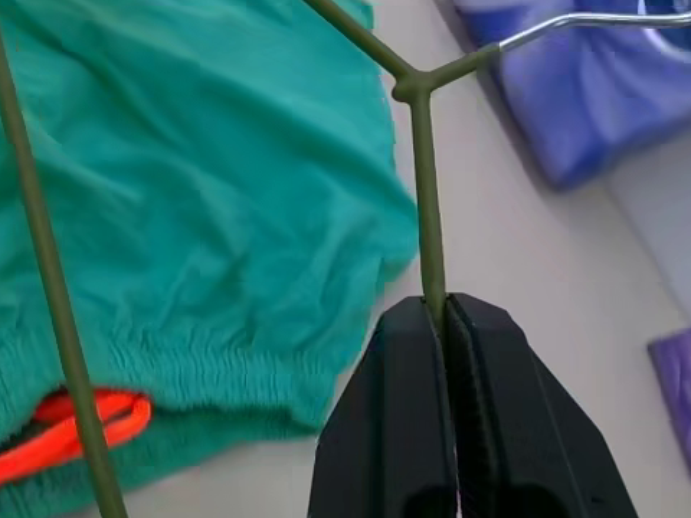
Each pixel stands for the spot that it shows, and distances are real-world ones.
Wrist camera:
The distance from point (667, 100) to point (167, 514) is 47.6 cm.
Straight-line distance, point (143, 361) to point (226, 197): 8.5 cm.
The range offset of point (667, 100) beyond point (226, 197) is 21.6 cm.
Out of point (143, 361) and point (536, 156), the one further from the camera is point (536, 156).
Between point (154, 484) and point (608, 120), the one closer to the camera is point (154, 484).
